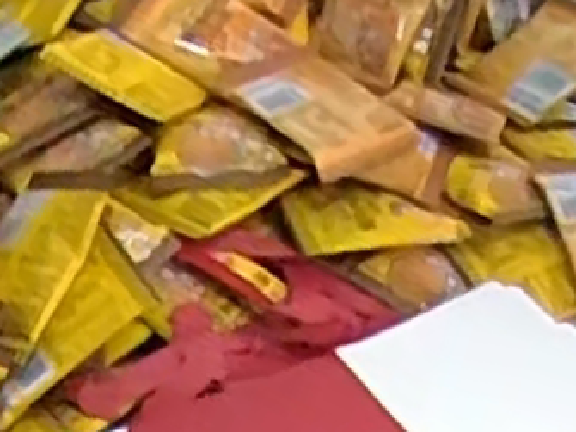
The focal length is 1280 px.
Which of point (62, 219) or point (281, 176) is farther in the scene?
point (281, 176)

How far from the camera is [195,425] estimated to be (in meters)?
0.548

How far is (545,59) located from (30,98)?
11.81 inches

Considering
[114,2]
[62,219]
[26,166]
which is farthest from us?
[114,2]

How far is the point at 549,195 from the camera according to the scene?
0.662 metres

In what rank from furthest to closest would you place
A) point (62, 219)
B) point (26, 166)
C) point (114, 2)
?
point (114, 2)
point (26, 166)
point (62, 219)

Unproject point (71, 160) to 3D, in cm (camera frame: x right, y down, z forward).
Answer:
(-10.7, -2.7, 63.3)

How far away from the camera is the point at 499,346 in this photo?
596 mm

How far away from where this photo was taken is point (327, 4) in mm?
742

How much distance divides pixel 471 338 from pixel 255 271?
0.113 meters

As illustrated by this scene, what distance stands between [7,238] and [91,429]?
0.100 m

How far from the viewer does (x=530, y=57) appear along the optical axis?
75.9cm

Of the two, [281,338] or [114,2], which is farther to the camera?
[114,2]

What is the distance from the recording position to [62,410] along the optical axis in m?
0.555

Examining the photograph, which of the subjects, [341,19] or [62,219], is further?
[341,19]

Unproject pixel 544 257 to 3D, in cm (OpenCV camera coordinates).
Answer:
(13.1, 2.1, 64.7)

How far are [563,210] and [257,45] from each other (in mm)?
191

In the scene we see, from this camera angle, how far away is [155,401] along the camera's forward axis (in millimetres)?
557

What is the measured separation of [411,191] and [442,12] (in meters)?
0.149

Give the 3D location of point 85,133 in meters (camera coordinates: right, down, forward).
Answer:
(-0.101, -0.041, 0.638)

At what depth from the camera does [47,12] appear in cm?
72.6

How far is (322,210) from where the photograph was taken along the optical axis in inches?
25.90

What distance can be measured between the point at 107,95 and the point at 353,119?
0.125 metres
